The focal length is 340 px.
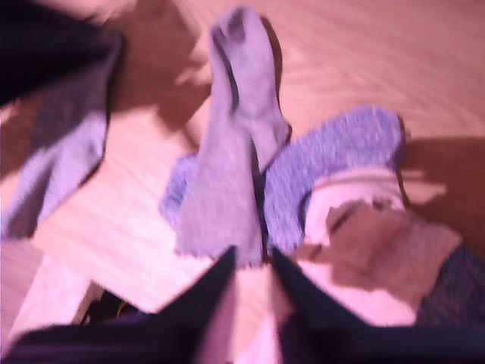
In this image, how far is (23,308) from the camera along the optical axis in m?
1.190

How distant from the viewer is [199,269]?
1.078 ft

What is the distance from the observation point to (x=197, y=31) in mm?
347

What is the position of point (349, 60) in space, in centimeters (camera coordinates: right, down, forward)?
(9.5, -11.5, 32.2)

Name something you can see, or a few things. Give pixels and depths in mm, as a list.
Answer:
- lone grey sock [65, 158]: 355 mm
- blue-purple sock [325, 158]: 306 mm
- ribbed grey sock [228, 174]: 280 mm
- pink-white terry [363, 243]: 251 mm

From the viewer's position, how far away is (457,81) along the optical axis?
0.305 m

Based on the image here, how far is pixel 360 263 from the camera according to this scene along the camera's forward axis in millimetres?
253

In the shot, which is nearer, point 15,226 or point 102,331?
point 102,331

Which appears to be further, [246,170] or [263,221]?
[263,221]

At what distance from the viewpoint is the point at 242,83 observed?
33.0 cm

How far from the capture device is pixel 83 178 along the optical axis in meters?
0.353

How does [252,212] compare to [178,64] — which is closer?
[252,212]

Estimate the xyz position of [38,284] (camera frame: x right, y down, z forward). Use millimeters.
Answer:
(-721, 345, 1186)

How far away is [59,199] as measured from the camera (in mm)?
353

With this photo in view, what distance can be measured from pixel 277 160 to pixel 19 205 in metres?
0.266

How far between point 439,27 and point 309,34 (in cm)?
11.6

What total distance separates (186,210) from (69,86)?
19.5 centimetres

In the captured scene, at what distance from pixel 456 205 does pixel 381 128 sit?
0.310 ft
